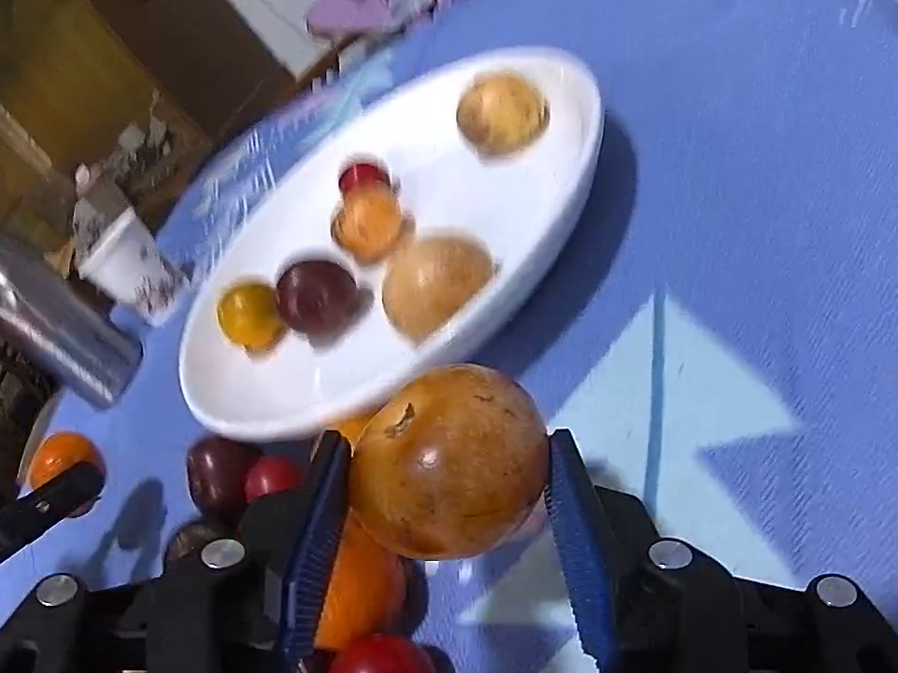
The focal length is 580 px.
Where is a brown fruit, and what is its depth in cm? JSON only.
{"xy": [448, 474], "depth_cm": 10.7}
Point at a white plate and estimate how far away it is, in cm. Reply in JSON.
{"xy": [520, 205], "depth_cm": 25.6}
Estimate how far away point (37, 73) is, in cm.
116.9
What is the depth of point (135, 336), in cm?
47.1
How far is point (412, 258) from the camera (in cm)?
21.2
